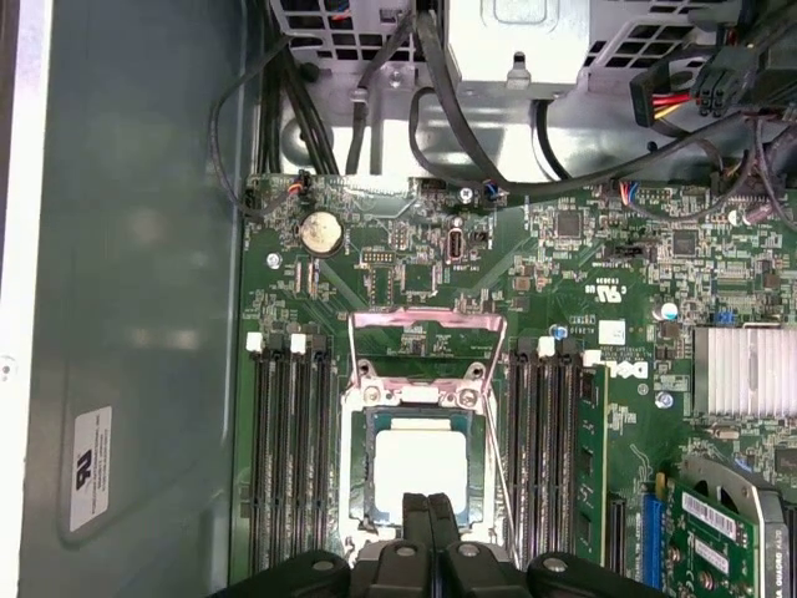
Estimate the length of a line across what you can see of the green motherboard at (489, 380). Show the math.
Physical size ≈ 22.5 cm
Endpoints: (236, 378), (692, 383)
Size in the image = √((692 − 236)² + (383 − 378)²) = 456 px
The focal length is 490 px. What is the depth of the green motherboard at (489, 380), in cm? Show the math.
Depth = focal length × physical size / size in the image = 490 × 22.5 / 456 = 24.2 cm
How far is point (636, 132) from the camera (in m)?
0.260
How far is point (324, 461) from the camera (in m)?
0.239
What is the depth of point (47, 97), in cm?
9.9
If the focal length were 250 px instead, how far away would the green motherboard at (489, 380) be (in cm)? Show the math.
Depth = focal length × physical size / size in the image = 250 × 22.5 / 456 = 12.3 cm
